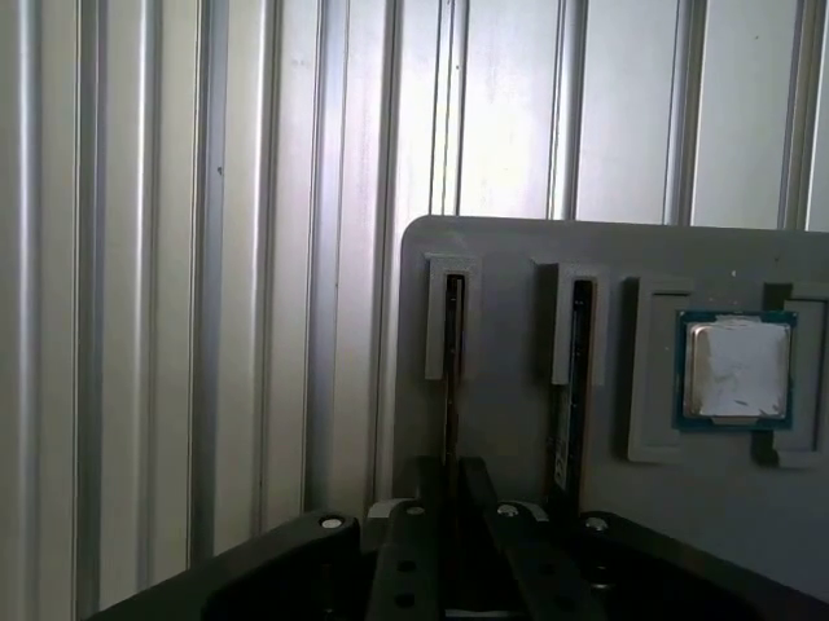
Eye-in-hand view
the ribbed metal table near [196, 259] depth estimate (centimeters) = 17.2
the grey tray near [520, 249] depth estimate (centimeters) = 16.4
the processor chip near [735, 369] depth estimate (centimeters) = 15.5
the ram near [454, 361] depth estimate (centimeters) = 16.0
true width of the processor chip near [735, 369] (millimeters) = 34
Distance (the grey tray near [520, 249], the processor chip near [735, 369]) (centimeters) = 7.5
